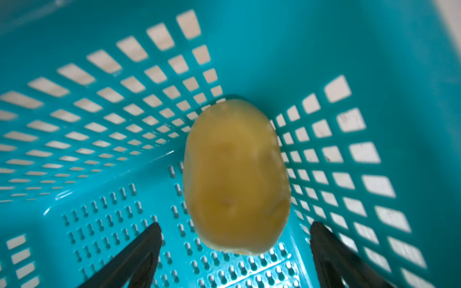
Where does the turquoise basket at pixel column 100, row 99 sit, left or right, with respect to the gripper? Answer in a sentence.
Relative to the end effector, the turquoise basket at pixel column 100, row 99 falls on the left.

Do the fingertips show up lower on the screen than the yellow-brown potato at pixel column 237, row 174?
Yes.

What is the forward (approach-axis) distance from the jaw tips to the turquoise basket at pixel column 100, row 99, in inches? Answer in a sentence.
Ignoring sideways offset, the turquoise basket at pixel column 100, row 99 is ahead of the fingertips along the gripper's axis by 0.3 inches.

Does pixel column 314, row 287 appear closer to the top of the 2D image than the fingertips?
No.

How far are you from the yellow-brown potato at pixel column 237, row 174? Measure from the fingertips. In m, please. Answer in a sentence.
The gap between the jaw tips and the yellow-brown potato at pixel column 237, row 174 is about 0.034 meters.

